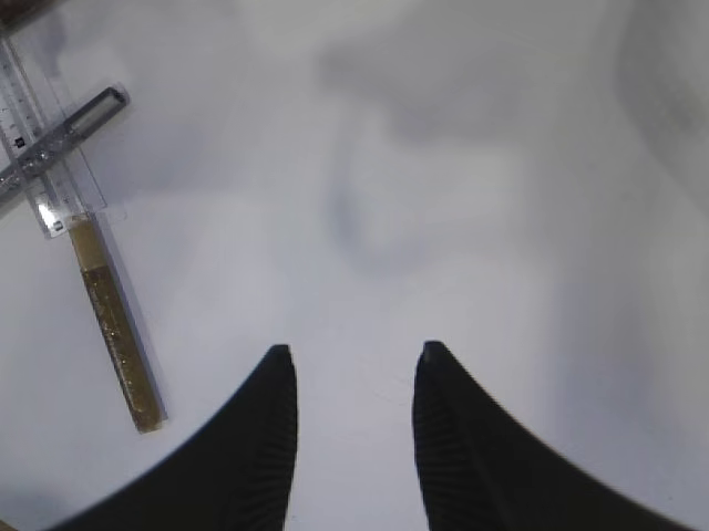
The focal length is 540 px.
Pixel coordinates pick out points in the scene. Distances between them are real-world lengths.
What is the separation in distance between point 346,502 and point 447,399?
0.252 metres

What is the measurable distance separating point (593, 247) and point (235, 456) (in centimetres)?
24.8

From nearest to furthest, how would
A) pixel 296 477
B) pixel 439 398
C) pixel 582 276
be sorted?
pixel 439 398 < pixel 582 276 < pixel 296 477

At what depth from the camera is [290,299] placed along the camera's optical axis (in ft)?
0.998

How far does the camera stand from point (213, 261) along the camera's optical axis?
308 millimetres

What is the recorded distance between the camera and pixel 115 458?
1.075 ft

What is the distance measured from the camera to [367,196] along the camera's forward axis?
294mm

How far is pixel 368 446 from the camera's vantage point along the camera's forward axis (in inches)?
12.05

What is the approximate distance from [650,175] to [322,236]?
0.170 m

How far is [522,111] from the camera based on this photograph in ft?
0.915

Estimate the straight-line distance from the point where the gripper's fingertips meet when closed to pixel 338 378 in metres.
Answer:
0.190

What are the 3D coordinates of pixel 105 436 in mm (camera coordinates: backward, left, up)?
(-327, 150, -114)

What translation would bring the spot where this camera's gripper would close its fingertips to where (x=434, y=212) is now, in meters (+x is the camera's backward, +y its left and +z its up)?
(-0.168, -0.043, 0.043)

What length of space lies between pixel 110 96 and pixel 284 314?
151mm

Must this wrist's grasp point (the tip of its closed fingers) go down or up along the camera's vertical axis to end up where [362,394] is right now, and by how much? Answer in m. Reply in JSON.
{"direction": "down", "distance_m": 0.058}

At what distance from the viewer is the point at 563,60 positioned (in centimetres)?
27.4

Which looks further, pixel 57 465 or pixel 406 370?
pixel 57 465

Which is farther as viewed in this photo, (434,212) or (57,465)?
(57,465)

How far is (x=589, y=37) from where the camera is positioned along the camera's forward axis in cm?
27.1

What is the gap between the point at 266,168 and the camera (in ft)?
0.982

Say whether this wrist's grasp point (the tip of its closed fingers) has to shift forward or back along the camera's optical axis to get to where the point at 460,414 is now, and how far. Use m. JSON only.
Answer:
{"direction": "back", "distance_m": 0.035}

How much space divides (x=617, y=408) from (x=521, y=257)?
0.093m

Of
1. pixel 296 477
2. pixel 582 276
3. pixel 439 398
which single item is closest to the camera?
pixel 439 398

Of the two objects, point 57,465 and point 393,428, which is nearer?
point 393,428

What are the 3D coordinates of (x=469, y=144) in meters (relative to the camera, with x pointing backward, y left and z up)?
(-0.284, -0.058, 0.053)

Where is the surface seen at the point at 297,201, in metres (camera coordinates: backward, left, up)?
(-0.299, 0.033, 0.024)

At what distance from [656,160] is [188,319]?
26.3 cm
